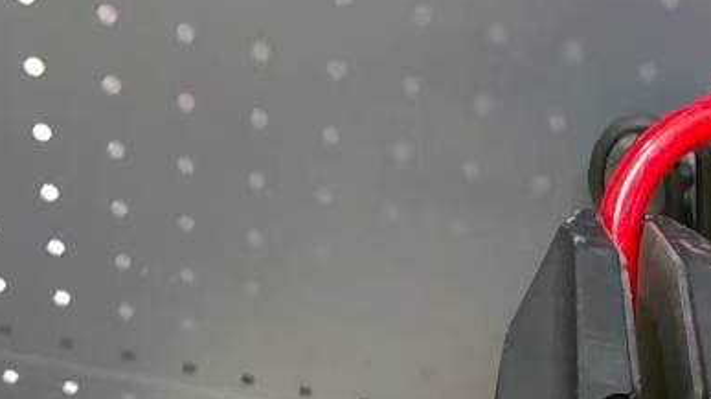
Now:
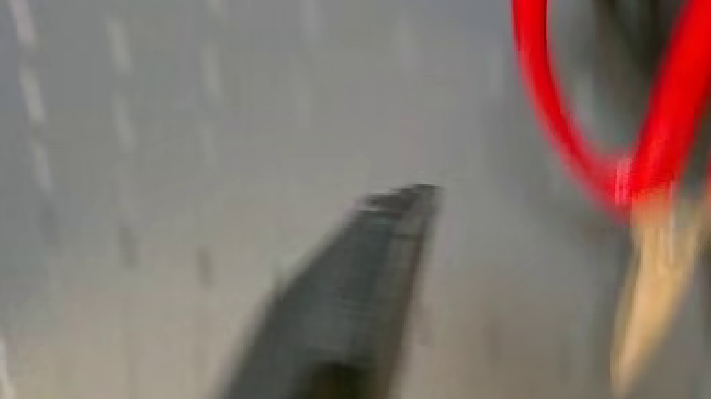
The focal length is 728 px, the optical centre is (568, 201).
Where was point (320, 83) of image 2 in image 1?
[411, 253]
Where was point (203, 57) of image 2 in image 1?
[328, 241]
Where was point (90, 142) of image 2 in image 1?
[241, 303]
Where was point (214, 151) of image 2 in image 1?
[331, 304]
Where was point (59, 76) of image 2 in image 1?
[225, 259]
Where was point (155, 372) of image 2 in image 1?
out of view
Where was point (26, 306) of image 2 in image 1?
out of view
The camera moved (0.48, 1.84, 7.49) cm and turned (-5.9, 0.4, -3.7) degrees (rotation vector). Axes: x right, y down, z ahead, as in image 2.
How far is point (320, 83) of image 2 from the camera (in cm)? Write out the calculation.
Same point in image 1: (411, 253)
Lens distortion: small
Without the rotation = (411, 253) rotated by (5.9, -0.4, 3.7) degrees = (405, 168)
Disparity in x = 405 − 320 = 85 px
Pixels from centre = 405 − 568 = -163 px
Depth = (focal length × move right − pixels from centre × move ahead) / disparity = (728 × 0.48 − (-163) × 7.49) / 85 = (349.44 − (-1220.87)) / 85 = 1570.31 / 85 = 18.5 cm
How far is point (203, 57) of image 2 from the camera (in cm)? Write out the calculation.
Same point in image 1: (328, 241)
Lens distortion: small
Without the rotation = (328, 241) rotated by (5.9, -0.4, 3.7) degrees = (323, 150)
Disparity in x = 323 − 203 = 120 px
Pixels from centre = 323 − 568 = -245 px
Depth = (focal length × move right − pixels from centre × move ahead) / disparity = (728 × 0.48 − (-245) × 7.49) / 120 = (349.44 − (-1835.05)) / 120 = 2184.49 / 120 = 18.2 cm
